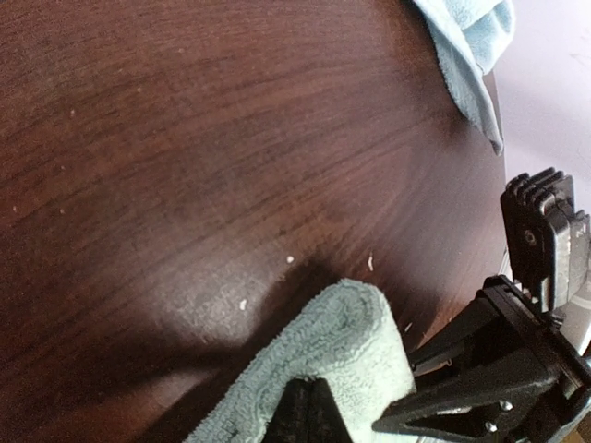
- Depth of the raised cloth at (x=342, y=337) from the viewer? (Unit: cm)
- approx. 9.7 cm
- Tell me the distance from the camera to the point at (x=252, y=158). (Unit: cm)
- approx. 8.6 cm
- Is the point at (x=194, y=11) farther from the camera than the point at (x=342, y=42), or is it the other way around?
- the point at (x=342, y=42)
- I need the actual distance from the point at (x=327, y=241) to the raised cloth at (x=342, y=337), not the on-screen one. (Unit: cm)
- approx. 3.5 cm
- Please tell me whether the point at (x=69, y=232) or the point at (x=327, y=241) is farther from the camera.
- the point at (x=327, y=241)
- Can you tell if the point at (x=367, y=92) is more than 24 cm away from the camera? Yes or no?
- no
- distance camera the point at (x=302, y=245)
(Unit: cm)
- approx. 10.4 cm
